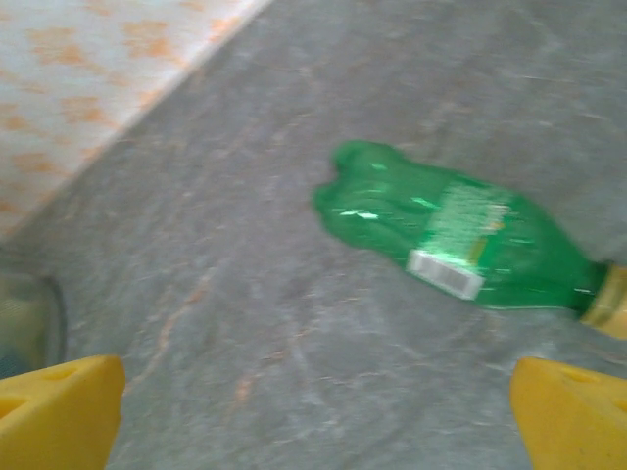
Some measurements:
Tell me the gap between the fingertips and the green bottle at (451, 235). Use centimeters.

10.4 cm

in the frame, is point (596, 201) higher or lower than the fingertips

higher

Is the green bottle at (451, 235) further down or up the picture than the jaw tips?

up

